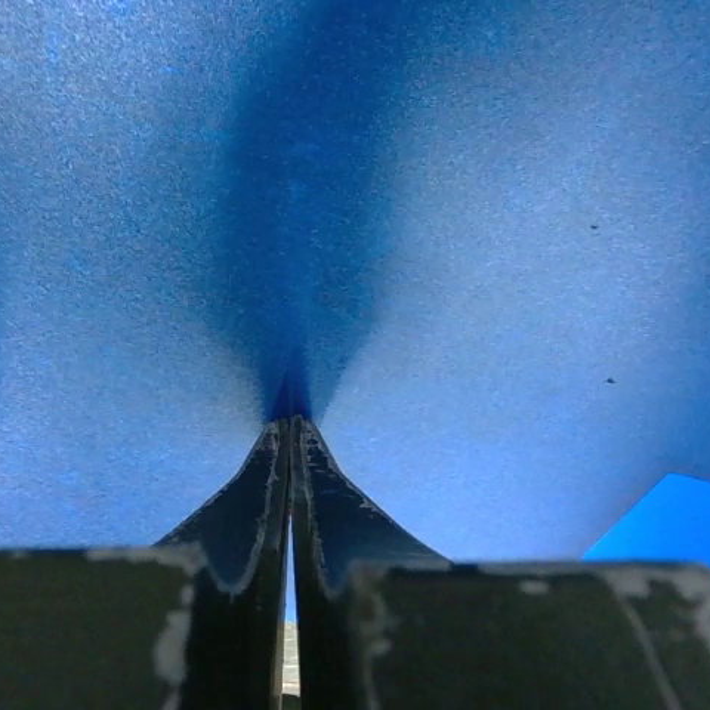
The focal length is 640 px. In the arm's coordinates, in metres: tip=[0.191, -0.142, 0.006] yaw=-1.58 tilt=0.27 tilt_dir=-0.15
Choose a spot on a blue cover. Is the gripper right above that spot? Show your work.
Blue cover: at (530, 221)
Spot straight below the gripper: (290, 430)
Offset right in the picture: about 0.046 m
Offset up in the picture: about 0.052 m
Picture right, in the arm's axes = (cos(yaw), sin(yaw)) = (cos(-1.58), sin(-1.58)) = (-0.009, -1.000)
Picture up, in the arm's axes = (-sin(yaw), cos(yaw)) = (1.000, -0.009)
Move = offset right * picture right + offset up * picture up = 0.046 * (-0.009, -1.000) + 0.052 * (1.000, -0.009) = (0.052, -0.046) m
Target = tip + move = (0.191, -0.142) + (0.052, -0.046) = (0.243, -0.188) m
Distance to move = sqrt(0.052^2 + (-0.046)^2) = 0.069 m
Lined up (within 0.02 m)? 0.069 >= 0.02, so no
